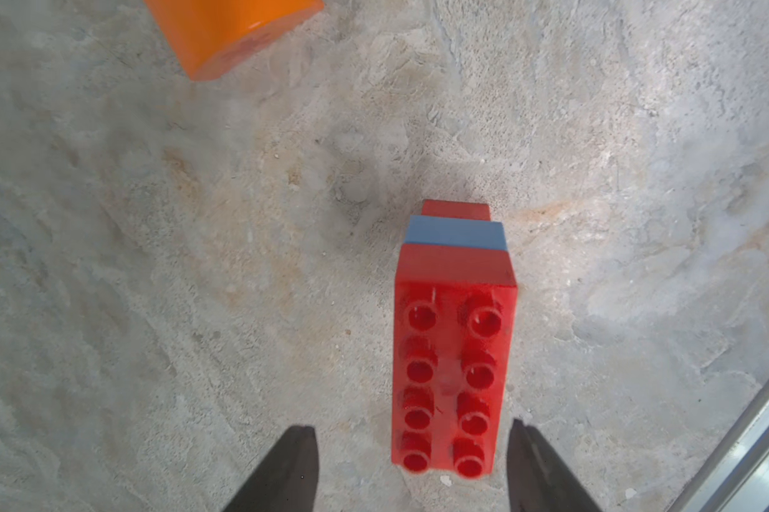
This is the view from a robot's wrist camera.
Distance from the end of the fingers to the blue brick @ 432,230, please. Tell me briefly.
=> The blue brick @ 432,230 is located 2.2 in from the end effector's fingertips.
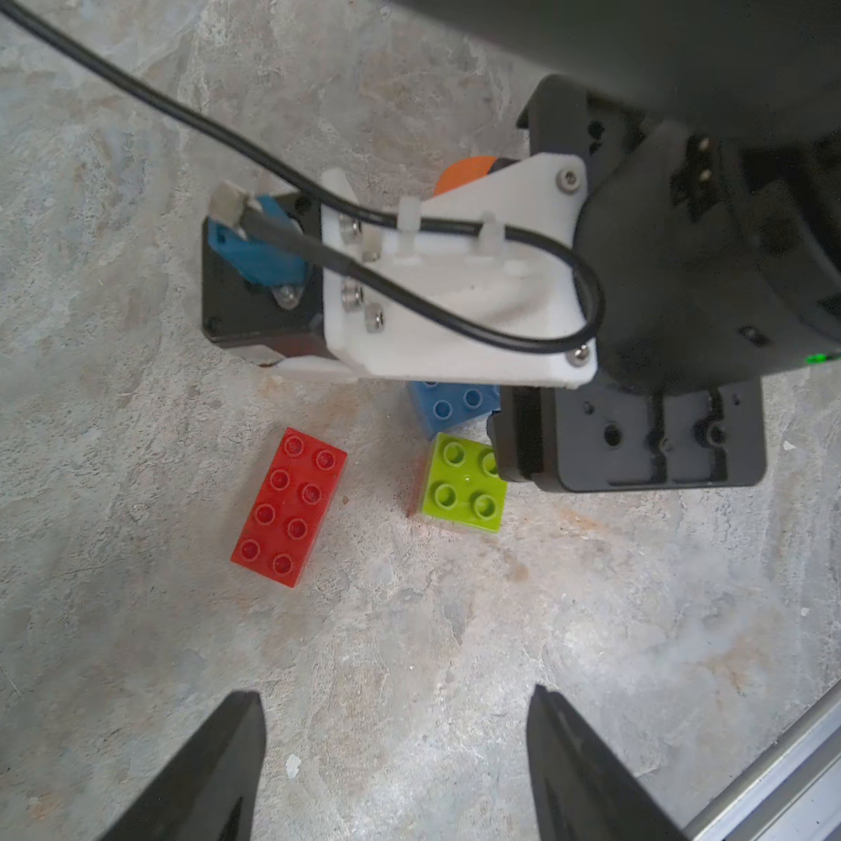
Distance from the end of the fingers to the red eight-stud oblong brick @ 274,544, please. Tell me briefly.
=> The red eight-stud oblong brick @ 274,544 is located 5.1 in from the end effector's fingertips.
